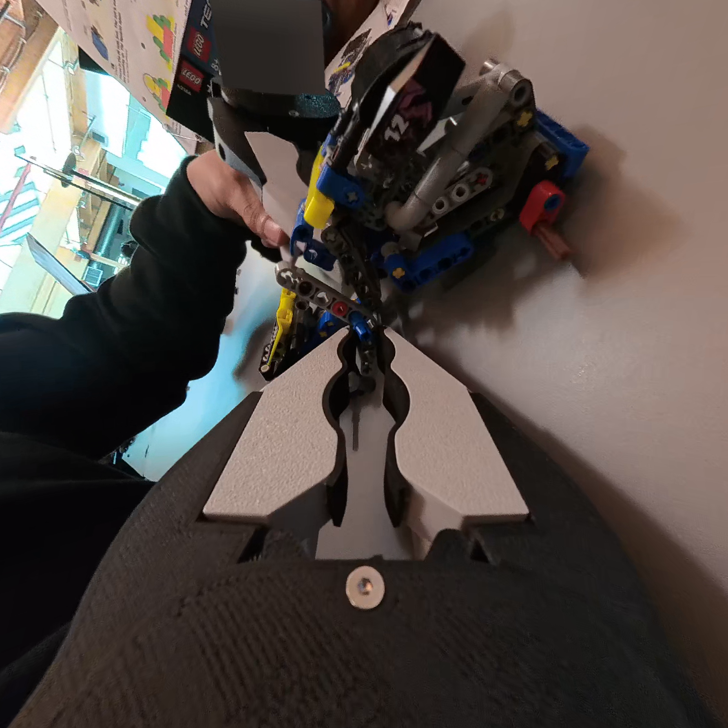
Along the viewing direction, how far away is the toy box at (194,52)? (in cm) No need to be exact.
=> 32 cm
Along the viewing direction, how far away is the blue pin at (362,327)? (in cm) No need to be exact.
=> 12 cm
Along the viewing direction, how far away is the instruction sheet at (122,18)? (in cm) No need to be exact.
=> 44 cm
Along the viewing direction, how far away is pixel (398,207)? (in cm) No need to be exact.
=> 11 cm
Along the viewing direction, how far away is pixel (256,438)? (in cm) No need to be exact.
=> 8 cm
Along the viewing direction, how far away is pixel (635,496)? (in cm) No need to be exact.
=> 8 cm
